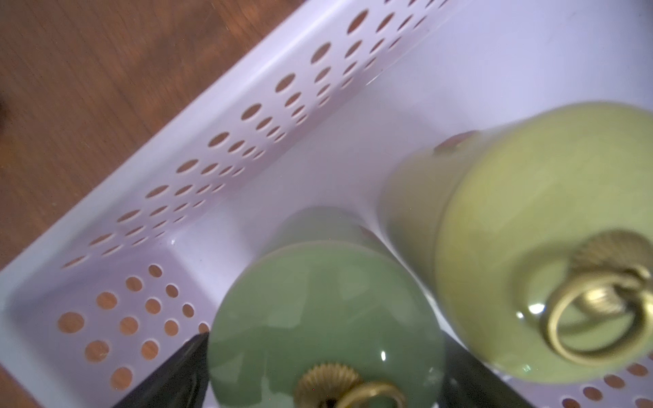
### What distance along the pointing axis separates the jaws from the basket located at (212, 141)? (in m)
0.022 m

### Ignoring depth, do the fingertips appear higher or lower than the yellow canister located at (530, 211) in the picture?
lower

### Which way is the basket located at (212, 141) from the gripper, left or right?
left

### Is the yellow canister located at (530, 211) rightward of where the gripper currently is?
yes

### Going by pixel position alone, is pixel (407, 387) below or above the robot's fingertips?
below

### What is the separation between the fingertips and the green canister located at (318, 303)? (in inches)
1.5 in

